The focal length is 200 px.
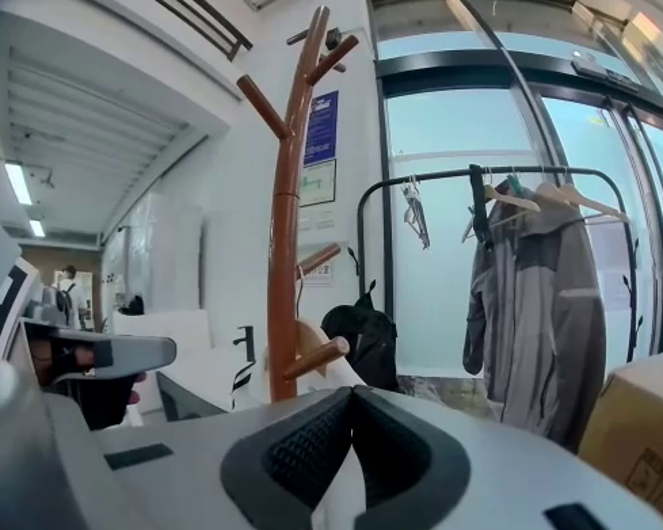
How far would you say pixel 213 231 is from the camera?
126.2 centimetres

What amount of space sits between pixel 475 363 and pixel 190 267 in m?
1.640

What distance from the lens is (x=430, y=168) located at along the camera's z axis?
1067 mm

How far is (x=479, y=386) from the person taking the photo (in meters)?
0.966

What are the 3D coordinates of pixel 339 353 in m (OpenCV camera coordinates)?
(0.006, 0.075, 0.164)

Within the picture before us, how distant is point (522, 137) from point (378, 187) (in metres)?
1.074

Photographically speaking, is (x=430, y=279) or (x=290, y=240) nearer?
(x=290, y=240)

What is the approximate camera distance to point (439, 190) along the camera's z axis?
3.247 ft

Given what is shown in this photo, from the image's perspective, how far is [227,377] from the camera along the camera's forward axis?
736mm

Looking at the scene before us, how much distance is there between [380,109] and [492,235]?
107.2 cm

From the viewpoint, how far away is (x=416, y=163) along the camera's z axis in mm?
1105

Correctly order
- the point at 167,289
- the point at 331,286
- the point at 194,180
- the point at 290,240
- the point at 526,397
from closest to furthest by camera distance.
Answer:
the point at 290,240 < the point at 526,397 < the point at 331,286 < the point at 167,289 < the point at 194,180

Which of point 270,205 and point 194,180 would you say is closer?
point 270,205

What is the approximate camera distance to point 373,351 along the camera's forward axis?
544 mm

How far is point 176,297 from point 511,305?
1.628 metres

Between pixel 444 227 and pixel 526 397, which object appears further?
pixel 444 227

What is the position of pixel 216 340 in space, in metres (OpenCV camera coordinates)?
(-0.718, 0.450, 1.142)

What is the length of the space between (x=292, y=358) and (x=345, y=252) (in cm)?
65.6

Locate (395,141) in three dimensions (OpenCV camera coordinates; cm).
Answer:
(38.9, -80.1, 118.3)

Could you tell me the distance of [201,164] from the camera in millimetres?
1489

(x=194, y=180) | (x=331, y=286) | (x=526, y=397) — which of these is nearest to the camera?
(x=526, y=397)

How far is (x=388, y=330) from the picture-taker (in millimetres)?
586

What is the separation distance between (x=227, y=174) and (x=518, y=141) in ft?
6.079
